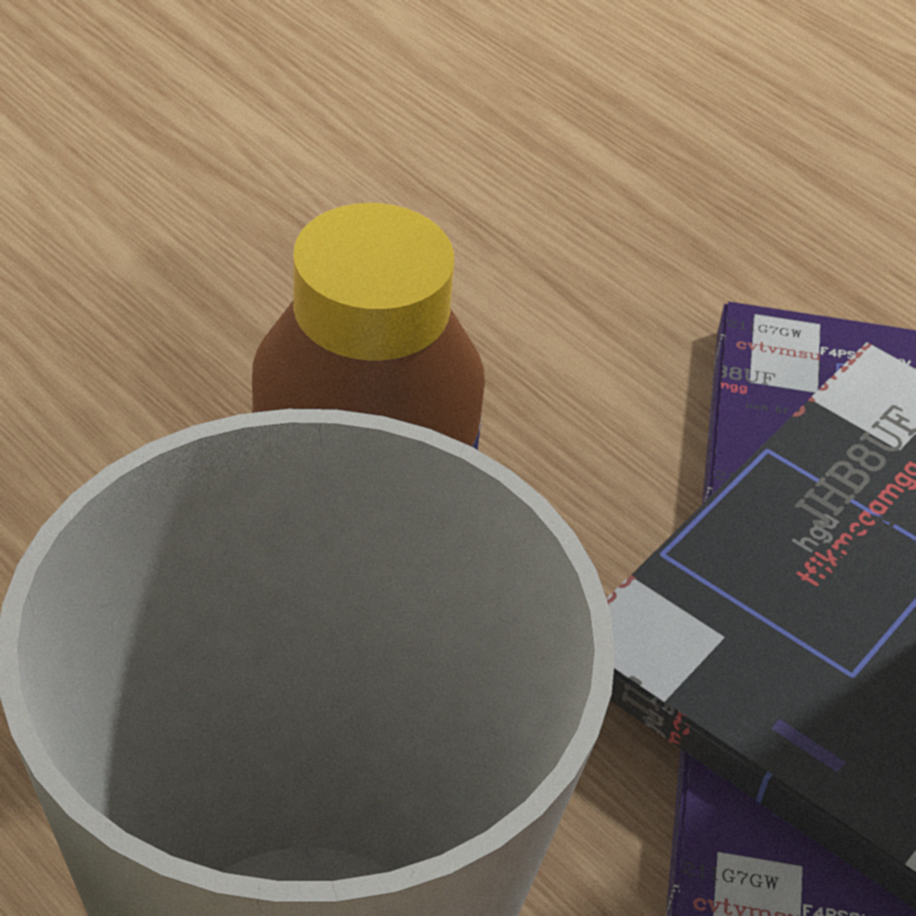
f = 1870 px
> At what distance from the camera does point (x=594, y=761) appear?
Close to 0.396 m.
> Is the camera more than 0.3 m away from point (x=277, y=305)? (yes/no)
Yes.
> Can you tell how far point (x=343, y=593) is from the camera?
Its depth is about 0.328 m.
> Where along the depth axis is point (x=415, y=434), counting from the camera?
It's 0.303 m away.
